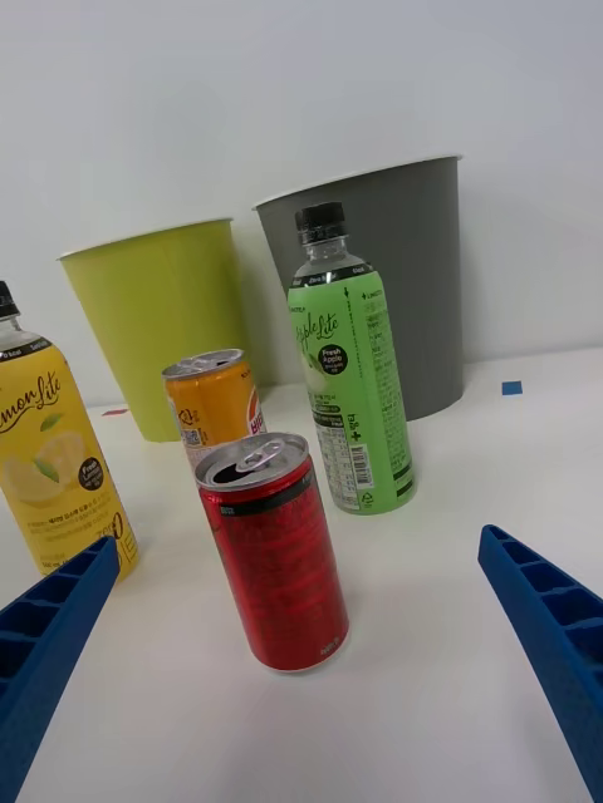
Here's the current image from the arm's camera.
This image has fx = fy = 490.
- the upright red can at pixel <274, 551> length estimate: 0.11 m
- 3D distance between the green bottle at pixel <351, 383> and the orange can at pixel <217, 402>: 0.08 m
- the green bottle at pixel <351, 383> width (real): 0.06 m
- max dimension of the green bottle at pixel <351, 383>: 0.21 m
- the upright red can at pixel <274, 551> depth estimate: 0.21 m
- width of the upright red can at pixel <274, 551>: 0.05 m
